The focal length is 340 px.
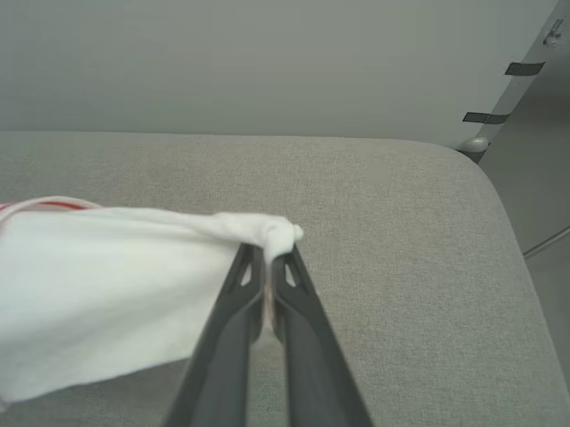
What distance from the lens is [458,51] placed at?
0.487 meters

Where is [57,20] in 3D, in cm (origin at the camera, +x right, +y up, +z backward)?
(-36.5, 31.2, -50.0)

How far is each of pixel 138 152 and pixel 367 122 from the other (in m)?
0.393

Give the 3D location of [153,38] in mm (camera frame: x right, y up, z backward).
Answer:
(-208, 279, -513)

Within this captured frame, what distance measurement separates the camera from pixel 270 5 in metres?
0.456

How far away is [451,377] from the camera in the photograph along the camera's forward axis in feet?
0.959

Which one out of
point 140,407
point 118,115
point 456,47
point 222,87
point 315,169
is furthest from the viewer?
point 118,115

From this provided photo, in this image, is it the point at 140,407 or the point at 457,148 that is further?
the point at 457,148

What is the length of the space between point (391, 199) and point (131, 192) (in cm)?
29.8

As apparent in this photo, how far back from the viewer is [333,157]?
0.436 meters

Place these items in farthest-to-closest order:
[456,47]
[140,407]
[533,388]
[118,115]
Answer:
[118,115]
[456,47]
[533,388]
[140,407]

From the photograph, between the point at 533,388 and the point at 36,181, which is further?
the point at 36,181

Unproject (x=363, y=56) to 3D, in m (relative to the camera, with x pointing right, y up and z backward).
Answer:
(0.115, 0.234, -0.506)

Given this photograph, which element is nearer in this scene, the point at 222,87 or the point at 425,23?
the point at 425,23

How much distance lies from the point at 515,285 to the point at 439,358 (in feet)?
0.400

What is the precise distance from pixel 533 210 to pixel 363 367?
0.804 m

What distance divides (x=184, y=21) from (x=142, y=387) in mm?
483

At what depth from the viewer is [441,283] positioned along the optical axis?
339mm

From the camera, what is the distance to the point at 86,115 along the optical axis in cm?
67.9

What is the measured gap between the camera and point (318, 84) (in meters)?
0.555

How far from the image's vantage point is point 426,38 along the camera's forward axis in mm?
475

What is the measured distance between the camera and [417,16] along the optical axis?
0.450 meters

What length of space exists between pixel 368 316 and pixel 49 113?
76.1 cm
